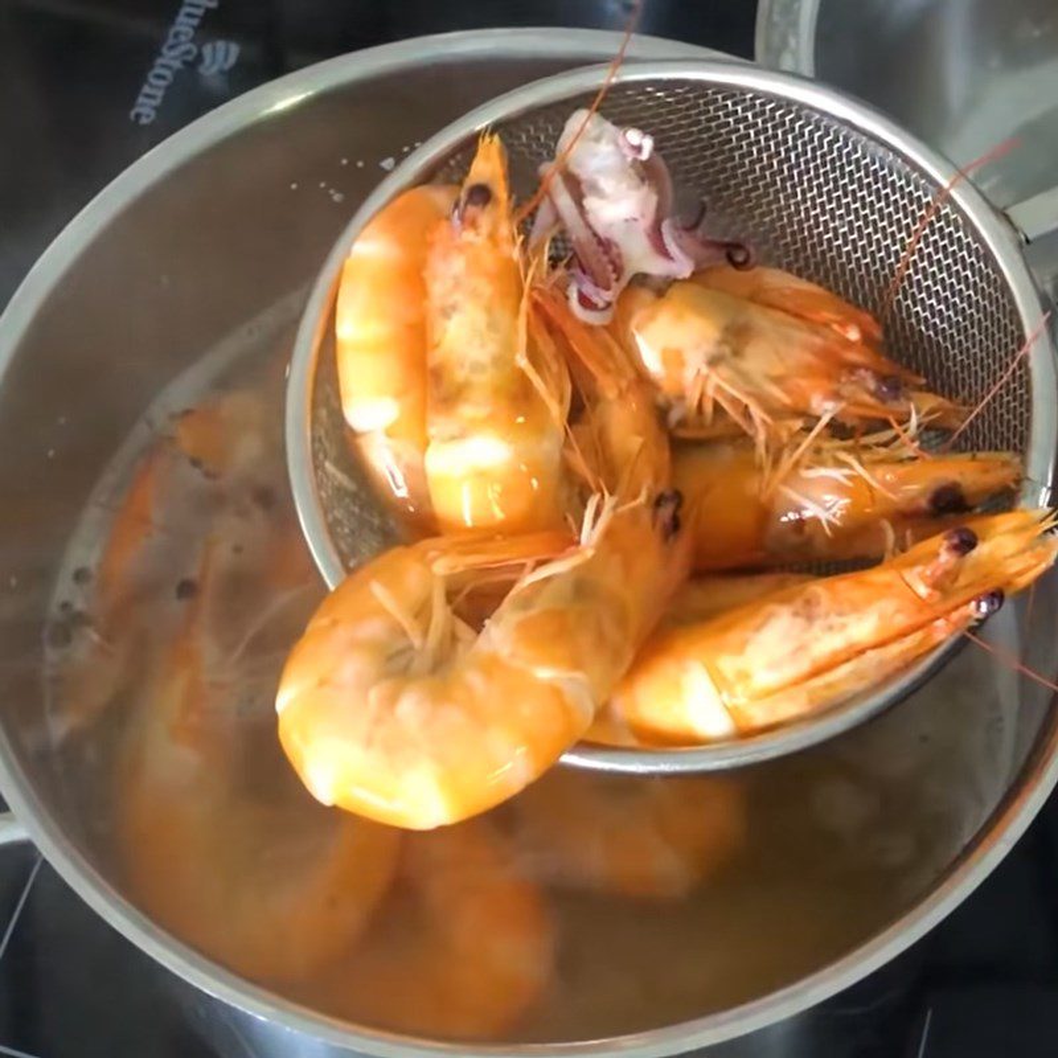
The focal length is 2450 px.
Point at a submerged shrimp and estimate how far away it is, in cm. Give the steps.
Location: (234, 792)
Opposite edges: (218, 530), (270, 979)
Span in the image = √((270 − 218)² + (979 − 530)²) = 452 px
Real span ≈ 10.3 cm
Depth = focal length × real span ÷ span in the image = 2450 × 10.3 ÷ 452 = 55.8 cm
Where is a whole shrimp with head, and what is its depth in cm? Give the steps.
Location: (499, 681)
Opposite edges: (312, 788), (673, 495)
Span in the image = √((673 − 312)² + (788 − 495)²) = 465 px
Real span ≈ 9.6 cm
Depth = focal length × real span ÷ span in the image = 2450 × 9.6 ÷ 465 = 50.6 cm
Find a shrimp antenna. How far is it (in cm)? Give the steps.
Location: (933, 213)
Opposite edges: (880, 315), (1011, 136)
Span in the image = √((1011 − 880)² + (315 − 136)²) = 222 px
Real span ≈ 5.0 cm
Depth = focal length × real span ÷ span in the image = 2450 × 5.0 ÷ 222 = 55.2 cm
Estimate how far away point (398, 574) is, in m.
0.512
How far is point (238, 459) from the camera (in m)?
0.623
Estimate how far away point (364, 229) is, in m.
0.547
